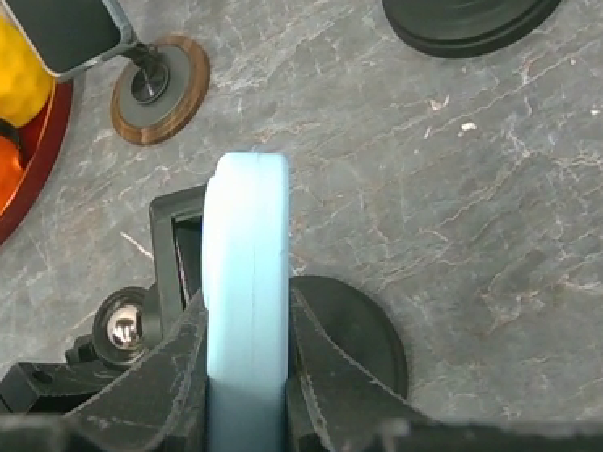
1. Let me know the depth of the point at x=126, y=141. Measure in millimetres. A rough figure will do.
490 mm.
2. If I'm looking through this camera, how far away is the point at x=372, y=210 (millimetres)? A rough figure will do.
374 mm.
3. What distance separates the point at x=18, y=260 from the camera (millimetres)? A rough figure will do.
506 mm.
4. Between the point at x=500, y=242 and the point at x=382, y=62, what's closest to the camera?
The point at x=500, y=242.
